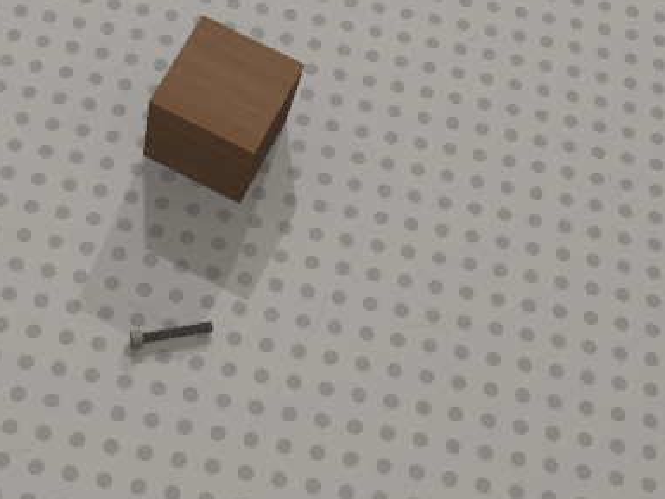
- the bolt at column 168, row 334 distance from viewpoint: 30 cm
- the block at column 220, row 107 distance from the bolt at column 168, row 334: 6 cm
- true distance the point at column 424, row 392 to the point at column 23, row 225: 11 cm
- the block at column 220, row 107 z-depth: 30 cm
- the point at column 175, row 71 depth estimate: 30 cm
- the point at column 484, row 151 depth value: 35 cm
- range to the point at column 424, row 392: 31 cm
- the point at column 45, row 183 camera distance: 32 cm
